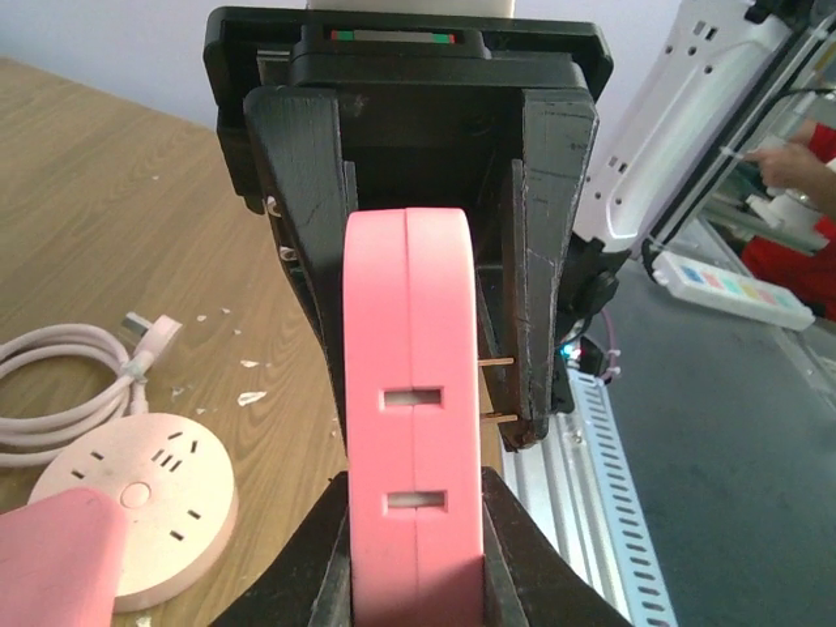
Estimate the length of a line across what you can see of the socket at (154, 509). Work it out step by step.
Physical size ≈ 10.2 cm
Endpoints: (92, 431), (204, 572)
Size in pixels = √((204 − 92)² + (572 − 431)²) = 180 px
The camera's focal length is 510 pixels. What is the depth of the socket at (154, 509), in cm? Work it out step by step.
Depth = focal length × physical size / size in pixels = 510 × 10.2 / 180 = 28.9 cm
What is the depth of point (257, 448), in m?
0.359
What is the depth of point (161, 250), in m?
0.473
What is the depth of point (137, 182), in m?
0.539
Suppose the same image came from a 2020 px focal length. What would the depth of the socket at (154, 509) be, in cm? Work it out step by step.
Depth = focal length × physical size / size in pixels = 2020 × 10.2 / 180 = 114.5 cm
